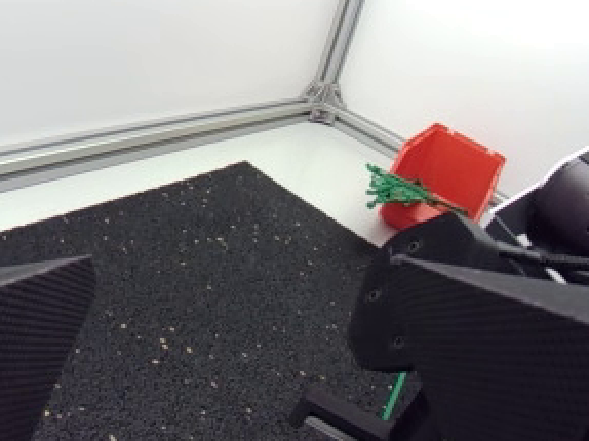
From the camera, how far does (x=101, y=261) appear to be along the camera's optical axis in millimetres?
415

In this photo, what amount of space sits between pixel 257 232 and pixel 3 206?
0.293 m

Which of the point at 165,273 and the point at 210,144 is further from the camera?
the point at 210,144

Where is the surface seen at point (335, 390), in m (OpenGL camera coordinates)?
(0.038, -0.147, -0.382)

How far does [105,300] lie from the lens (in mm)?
378

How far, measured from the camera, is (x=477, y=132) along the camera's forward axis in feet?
2.778

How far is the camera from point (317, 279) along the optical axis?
0.503 m

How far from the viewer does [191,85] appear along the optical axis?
2.245 feet

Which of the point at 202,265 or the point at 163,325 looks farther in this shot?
the point at 202,265

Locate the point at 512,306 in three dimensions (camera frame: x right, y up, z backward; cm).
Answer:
(3.5, -1.5, -6.8)

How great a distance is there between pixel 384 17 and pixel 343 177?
1.198 feet

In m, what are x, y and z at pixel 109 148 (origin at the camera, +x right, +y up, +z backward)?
(-0.239, 0.089, -0.564)

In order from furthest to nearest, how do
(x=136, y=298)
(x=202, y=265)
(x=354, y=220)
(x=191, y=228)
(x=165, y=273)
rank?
(x=354, y=220) > (x=191, y=228) > (x=202, y=265) > (x=165, y=273) > (x=136, y=298)

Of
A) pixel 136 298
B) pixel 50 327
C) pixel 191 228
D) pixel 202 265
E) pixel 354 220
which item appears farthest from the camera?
pixel 354 220

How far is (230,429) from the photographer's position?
319mm

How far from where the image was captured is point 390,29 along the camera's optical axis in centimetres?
87.4

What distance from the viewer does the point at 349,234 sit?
0.602 meters

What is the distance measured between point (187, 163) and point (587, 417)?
644 mm

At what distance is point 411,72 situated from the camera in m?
0.883

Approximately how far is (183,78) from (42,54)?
0.246 meters

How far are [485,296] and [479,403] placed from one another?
2.0cm

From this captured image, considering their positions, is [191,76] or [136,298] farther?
[191,76]

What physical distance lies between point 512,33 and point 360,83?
0.341 metres
